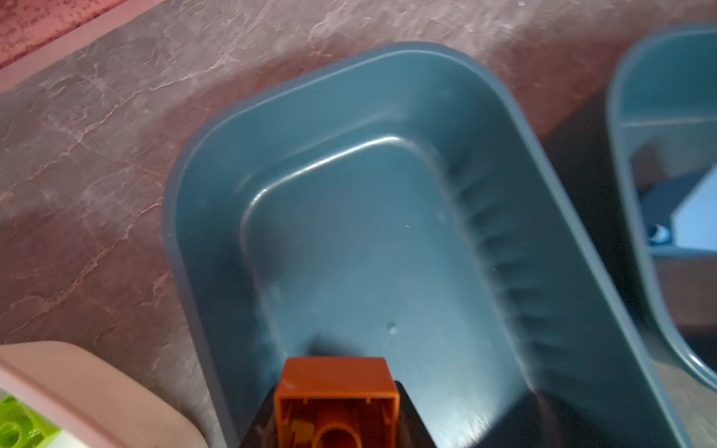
Estimate how far the spot at pixel x=439, y=204 lies from the white container @ x=105, y=381 in the physical scene.
about 0.205 m
Which object lies further away from the lens, the white container @ x=105, y=381 or the spot at pixel x=439, y=204?
the spot at pixel x=439, y=204
Distance from the orange-brown lego @ x=336, y=425 to the spot at pixel x=583, y=401?
about 0.149 m
Of the two, the orange-brown lego @ x=336, y=425 and the spot at pixel x=453, y=20, which one is farther back?
the spot at pixel x=453, y=20
Is the spot at pixel x=583, y=401 located more distant from the camera compared to the spot at pixel x=552, y=112?
no
